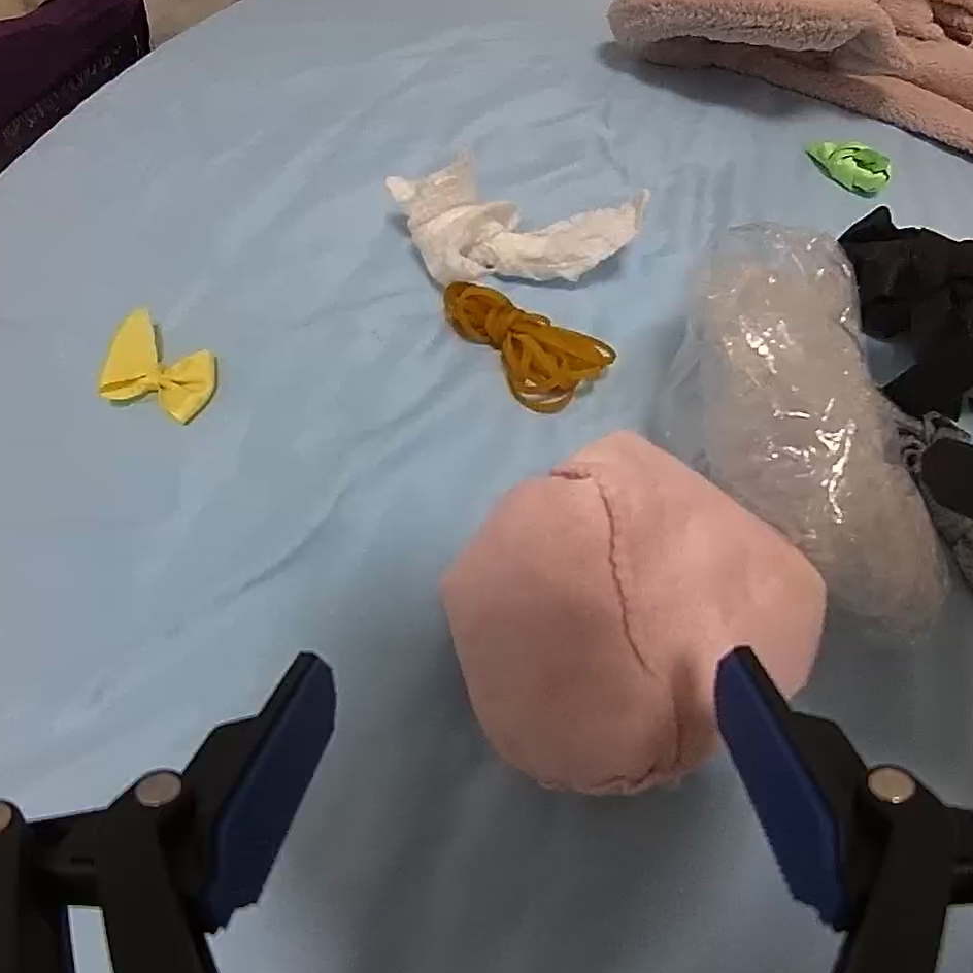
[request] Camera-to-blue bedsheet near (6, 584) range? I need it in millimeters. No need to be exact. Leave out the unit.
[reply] 201
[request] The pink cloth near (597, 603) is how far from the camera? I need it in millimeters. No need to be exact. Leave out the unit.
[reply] 144
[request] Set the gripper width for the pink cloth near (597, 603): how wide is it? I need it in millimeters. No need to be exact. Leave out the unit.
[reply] 93
